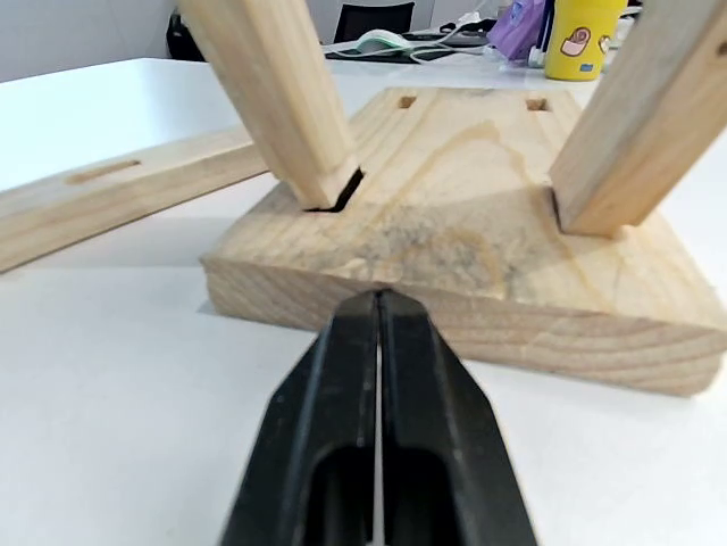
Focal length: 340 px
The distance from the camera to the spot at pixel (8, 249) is 14.3 centimetres.
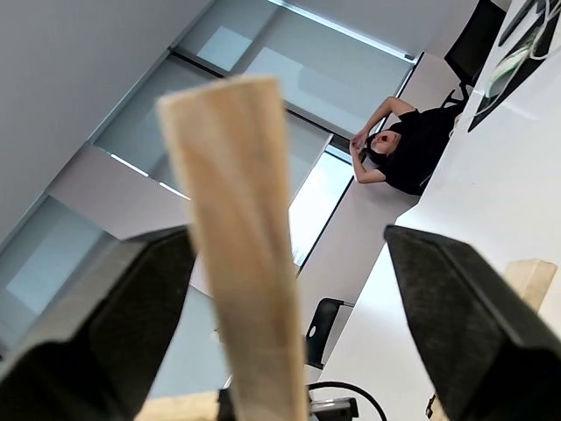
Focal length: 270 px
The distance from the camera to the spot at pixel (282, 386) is 9.1 centimetres.
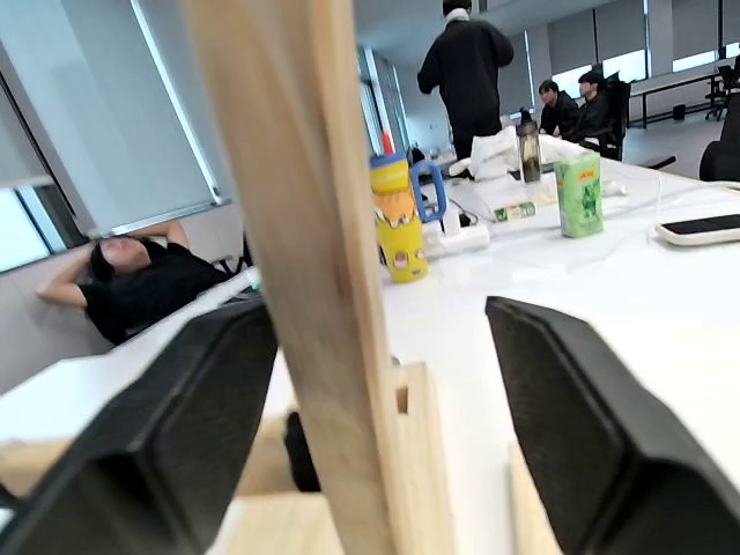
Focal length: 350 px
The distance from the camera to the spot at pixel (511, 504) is 20.4 centimetres.
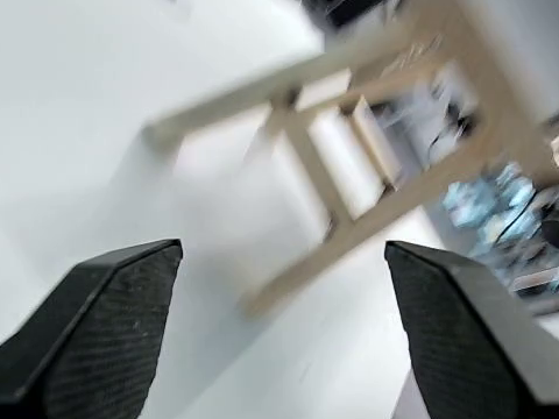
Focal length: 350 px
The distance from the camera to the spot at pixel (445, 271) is 6.8 centimetres.
